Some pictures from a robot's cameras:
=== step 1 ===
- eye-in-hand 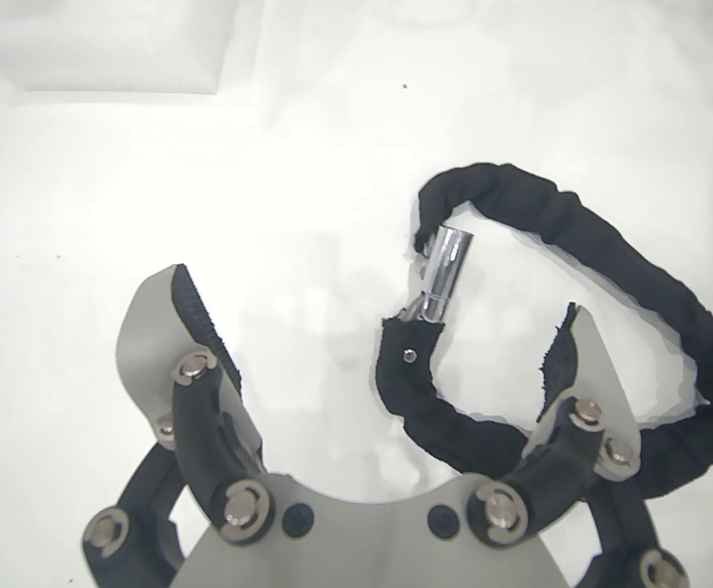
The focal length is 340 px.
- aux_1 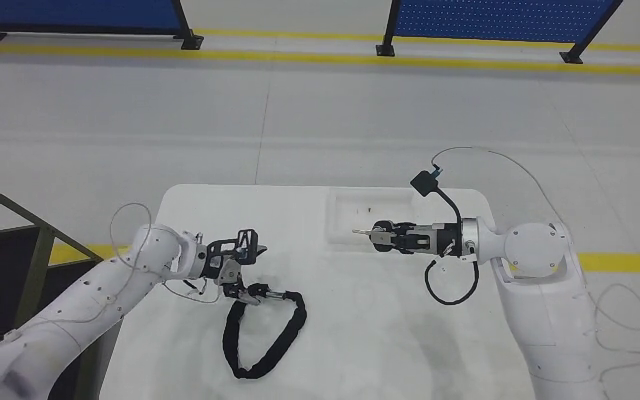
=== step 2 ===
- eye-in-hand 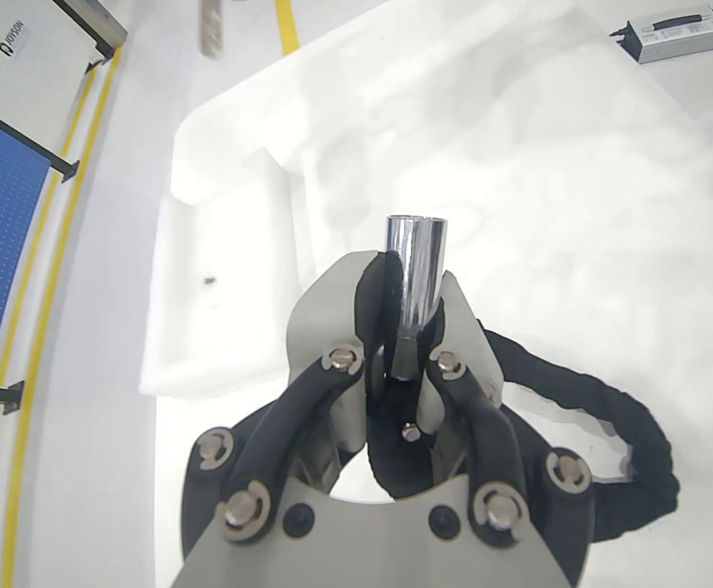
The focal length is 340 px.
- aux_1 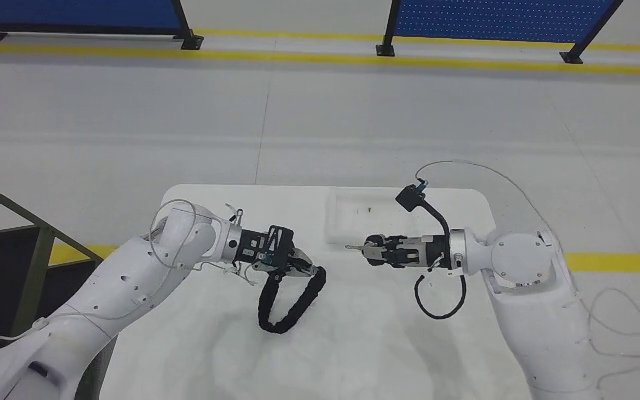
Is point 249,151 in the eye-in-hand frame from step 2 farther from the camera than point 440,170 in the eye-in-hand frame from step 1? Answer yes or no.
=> yes
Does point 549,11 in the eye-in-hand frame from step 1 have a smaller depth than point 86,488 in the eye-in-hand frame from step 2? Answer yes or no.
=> yes
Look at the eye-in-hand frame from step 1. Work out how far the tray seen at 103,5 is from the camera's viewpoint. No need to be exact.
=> 0.24 m
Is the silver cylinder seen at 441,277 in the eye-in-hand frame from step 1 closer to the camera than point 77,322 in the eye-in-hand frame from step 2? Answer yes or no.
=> yes
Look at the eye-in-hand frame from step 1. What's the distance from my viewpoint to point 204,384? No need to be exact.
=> 0.08 m
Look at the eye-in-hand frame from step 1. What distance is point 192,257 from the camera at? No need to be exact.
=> 0.22 m
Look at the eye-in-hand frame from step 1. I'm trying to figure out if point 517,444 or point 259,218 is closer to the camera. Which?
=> point 517,444
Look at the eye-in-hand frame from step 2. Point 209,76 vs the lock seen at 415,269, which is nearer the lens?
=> the lock seen at 415,269
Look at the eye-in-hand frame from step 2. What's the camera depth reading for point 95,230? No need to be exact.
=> 1.87 m
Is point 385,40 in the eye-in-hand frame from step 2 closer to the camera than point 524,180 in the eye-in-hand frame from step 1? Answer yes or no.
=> no
